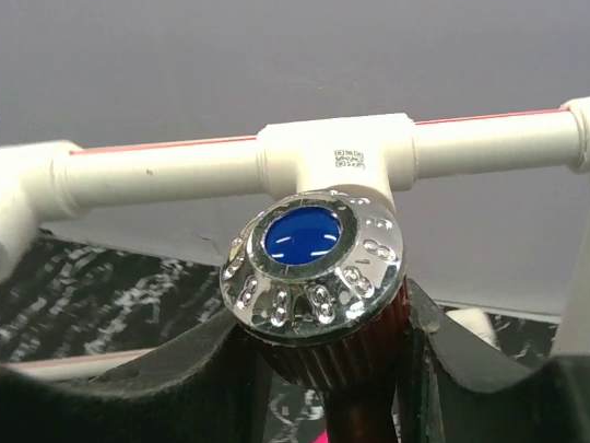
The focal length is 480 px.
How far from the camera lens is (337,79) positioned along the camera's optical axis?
521mm

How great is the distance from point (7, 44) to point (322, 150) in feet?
2.135

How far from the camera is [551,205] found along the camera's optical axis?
50.6 centimetres

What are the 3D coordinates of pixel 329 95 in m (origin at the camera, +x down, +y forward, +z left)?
(-0.141, 0.536, -0.040)

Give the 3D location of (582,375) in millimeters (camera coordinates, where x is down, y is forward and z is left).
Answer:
(13, 36, -24)

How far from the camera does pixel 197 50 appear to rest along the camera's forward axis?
1.870 feet

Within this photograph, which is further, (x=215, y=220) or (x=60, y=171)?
(x=215, y=220)

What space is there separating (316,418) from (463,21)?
0.436 meters

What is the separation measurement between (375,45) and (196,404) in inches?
18.34

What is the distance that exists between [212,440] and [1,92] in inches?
30.79

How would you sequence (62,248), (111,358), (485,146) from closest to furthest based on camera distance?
1. (485,146)
2. (111,358)
3. (62,248)

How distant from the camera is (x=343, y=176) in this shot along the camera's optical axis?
17.3 cm

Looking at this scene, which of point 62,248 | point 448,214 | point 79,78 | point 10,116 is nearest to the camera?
point 448,214

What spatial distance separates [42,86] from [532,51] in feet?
2.060

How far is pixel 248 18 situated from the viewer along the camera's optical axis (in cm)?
52.2

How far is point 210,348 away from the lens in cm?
9.3

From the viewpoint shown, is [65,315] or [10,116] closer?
[65,315]

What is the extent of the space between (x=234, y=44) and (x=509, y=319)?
18.60 inches

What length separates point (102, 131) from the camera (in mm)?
704

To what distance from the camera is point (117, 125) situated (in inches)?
26.98

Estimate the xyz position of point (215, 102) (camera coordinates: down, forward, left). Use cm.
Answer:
(-14.5, 60.0, 9.4)

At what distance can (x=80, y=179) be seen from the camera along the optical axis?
204 mm

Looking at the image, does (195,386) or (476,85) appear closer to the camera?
(195,386)
